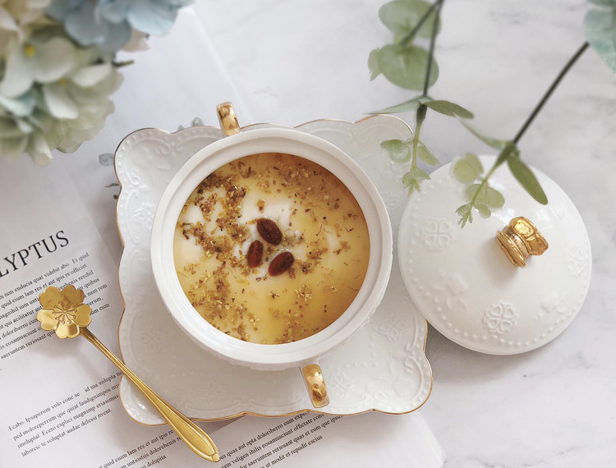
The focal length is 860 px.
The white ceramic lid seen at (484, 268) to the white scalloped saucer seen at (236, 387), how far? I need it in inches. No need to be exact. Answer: Approx. 6 inches
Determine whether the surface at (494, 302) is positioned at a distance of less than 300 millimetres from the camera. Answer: No
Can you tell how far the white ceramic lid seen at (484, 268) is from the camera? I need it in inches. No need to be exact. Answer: Approx. 17 inches
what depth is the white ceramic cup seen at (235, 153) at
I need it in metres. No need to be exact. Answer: Approx. 0.43 metres
